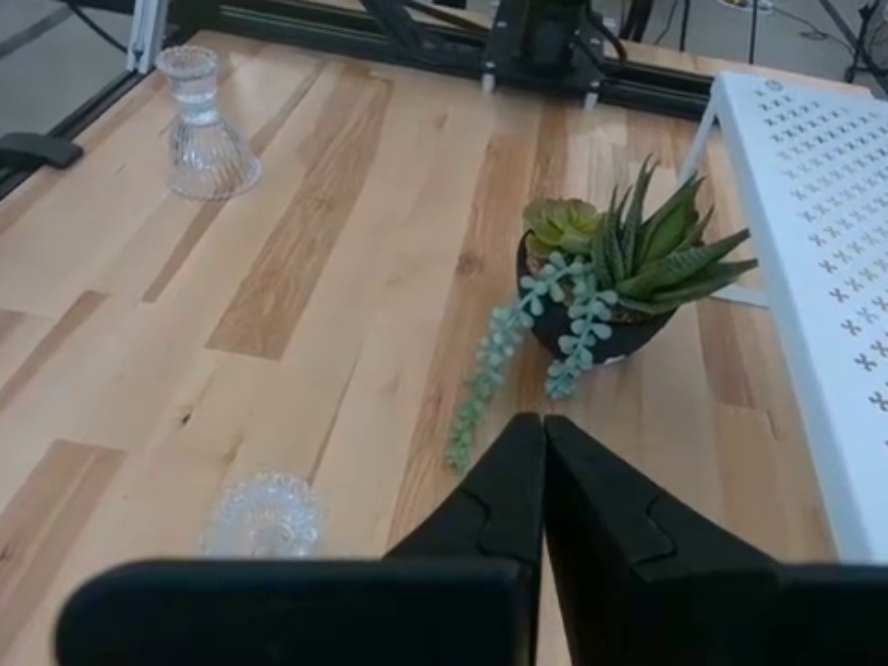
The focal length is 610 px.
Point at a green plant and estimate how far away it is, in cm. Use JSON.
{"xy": [655, 261], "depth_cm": 31.4}
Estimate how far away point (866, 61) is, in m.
2.858
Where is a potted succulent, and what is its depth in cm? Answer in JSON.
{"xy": [615, 265], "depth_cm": 32.2}
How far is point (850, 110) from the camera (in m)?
0.325
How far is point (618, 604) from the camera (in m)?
0.063
